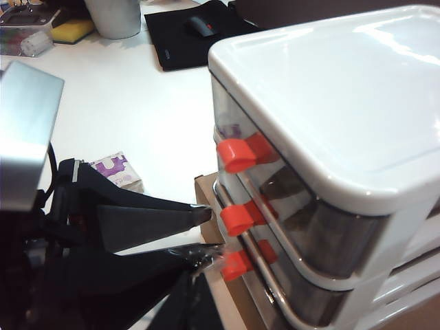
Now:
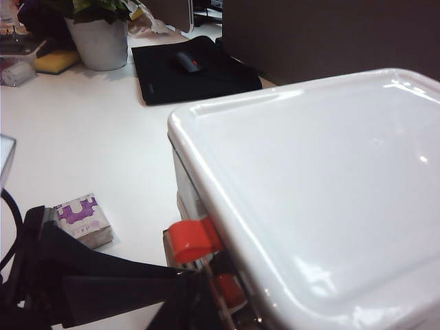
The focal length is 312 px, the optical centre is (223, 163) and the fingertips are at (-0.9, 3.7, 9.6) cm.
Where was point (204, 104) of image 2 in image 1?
[239, 40]
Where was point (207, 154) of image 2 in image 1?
[247, 78]
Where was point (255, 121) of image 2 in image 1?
[288, 51]
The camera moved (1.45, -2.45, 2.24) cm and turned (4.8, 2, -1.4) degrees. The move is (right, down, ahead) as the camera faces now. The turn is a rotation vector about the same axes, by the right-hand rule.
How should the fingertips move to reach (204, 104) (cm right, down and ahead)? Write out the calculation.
Match in image 1: (239, 40)
Lens distortion: small
With the camera's turn undone = (239, 40) rotated by (-4.8, -2, 1.4) degrees = (230, 70)
Parallax in y = 70 - 104 = -34 px
Pixels from centre = 70 - 163 = -93 px
Depth = (focal length * move down - pixels from centre * move ahead) / parallax = (312 * (-2.45) - (-93) * 2.24) / (-34) = (-764.4 - (-208.32)) / (-34) = -556.08 / (-34) = 16.4 cm
Right of the camera = (x - centre x) * depth / focal length = (204 - 223) * 16.4 / 312 = -1.0 cm
Down from the camera = (y - centre y) * depth / focal length = (104 - 163) * 16.4 / 312 = -3.1 cm
Offset = (right, down, depth) - fingertips = (-1.0, -3.1, 16.4) - (-0.9, 3.7, 9.6) = (-0.1, -6.8, 6.8) cm
Between the fingers? no
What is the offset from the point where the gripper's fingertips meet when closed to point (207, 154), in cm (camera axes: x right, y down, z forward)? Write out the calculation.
Match in image 1: (247, 78)
Lens distortion: small
With the camera's turn undone = (247, 78) rotated by (-4.8, -2, 1.4) degrees = (237, 106)
Parallax in y = 106 - 154 = -48 px
Pixels from centre = 106 - 163 = -57 px
Depth = (focal length * move down - pixels from centre * move ahead) / parallax = (312 * (-2.45) - (-57) * 2.24) / (-48) = (-764.4 - (-127.68)) / (-48) = -636.72 / (-48) = 13.3 cm
Right of the camera = (x - centre x) * depth / focal length = (207 - 223) * 13.3 / 312 = -0.7 cm
Down from the camera = (y - centre y) * depth / focal length = (154 - 163) * 13.3 / 312 = -0.4 cm
Offset = (right, down, depth) - fingertips = (-0.7, -0.4, 13.3) - (-0.9, 3.7, 9.6) = (0.2, -4.1, 3.7) cm
Between the fingers? no
